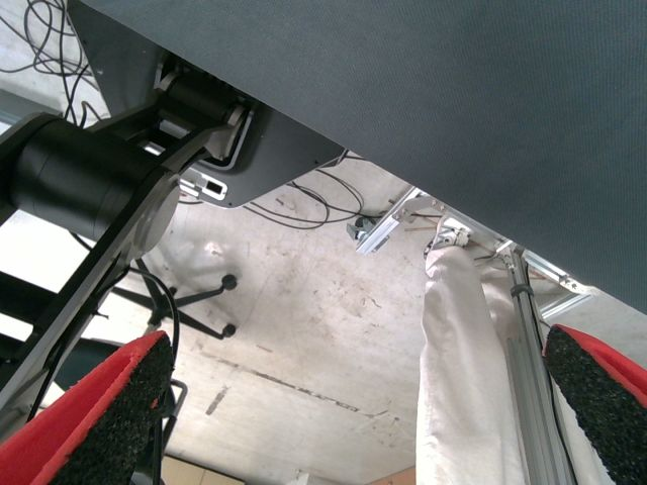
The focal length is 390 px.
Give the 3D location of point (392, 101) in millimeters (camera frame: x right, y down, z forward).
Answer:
(31, -68, 179)

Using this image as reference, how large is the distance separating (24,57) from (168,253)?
2.979ft

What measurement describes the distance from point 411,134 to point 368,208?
1242 mm

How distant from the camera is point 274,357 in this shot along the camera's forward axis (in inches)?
93.06

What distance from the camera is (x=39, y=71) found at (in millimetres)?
1238

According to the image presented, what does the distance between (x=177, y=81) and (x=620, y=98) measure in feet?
2.638

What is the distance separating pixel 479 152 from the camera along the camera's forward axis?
0.616 ft

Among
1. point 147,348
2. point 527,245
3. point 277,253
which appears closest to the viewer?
point 147,348

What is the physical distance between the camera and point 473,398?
88.3cm

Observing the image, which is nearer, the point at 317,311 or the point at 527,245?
the point at 527,245

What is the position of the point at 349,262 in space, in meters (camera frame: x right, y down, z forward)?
(0.098, 0.056, 1.644)

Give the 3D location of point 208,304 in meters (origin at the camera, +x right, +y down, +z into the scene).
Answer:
(-0.627, 0.298, 2.086)

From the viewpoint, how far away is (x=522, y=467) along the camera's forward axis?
771 millimetres

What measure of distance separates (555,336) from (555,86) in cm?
11.9

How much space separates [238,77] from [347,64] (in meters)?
0.052

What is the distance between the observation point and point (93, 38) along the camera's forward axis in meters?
0.789

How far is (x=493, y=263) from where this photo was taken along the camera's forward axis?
1.310 metres

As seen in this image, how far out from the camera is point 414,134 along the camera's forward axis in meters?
0.188

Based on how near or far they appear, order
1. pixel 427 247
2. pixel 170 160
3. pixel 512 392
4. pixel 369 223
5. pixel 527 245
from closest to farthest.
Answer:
1. pixel 527 245
2. pixel 170 160
3. pixel 512 392
4. pixel 369 223
5. pixel 427 247

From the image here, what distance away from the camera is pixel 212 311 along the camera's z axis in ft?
6.975

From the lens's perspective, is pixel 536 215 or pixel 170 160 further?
pixel 170 160

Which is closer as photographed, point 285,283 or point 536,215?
point 536,215
